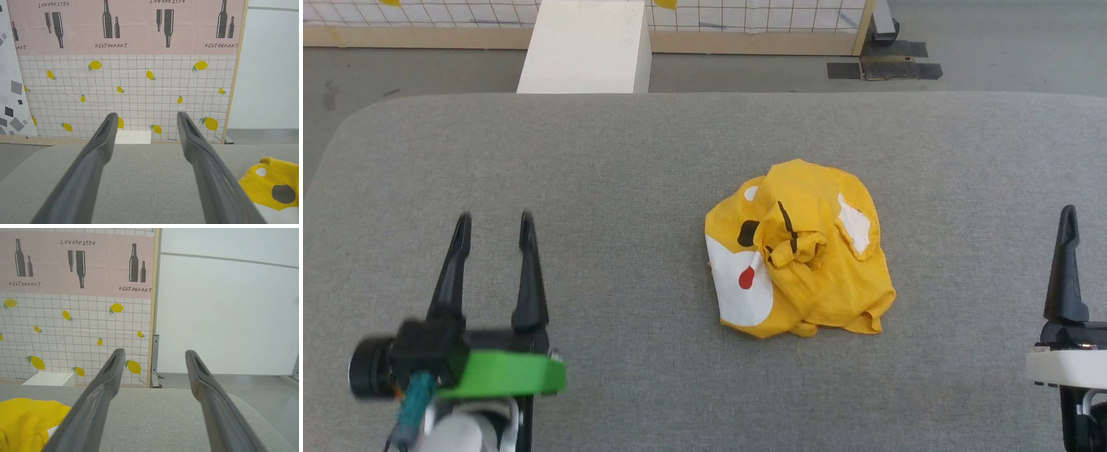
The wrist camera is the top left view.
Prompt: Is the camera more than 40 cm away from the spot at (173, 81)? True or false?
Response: True

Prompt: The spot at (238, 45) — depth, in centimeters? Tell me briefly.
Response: The depth of the spot at (238, 45) is 79.6 cm.

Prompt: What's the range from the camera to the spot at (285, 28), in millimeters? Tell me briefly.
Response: In this image, the depth of the spot at (285, 28) is roughly 933 mm.

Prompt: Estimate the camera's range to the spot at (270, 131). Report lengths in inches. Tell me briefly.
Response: The spot at (270, 131) has a depth from the camera of 46.7 in.

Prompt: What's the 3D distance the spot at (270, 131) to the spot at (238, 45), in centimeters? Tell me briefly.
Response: The distance of the spot at (270, 131) from the spot at (238, 45) is about 78.1 cm.

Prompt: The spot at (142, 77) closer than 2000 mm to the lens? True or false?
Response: True

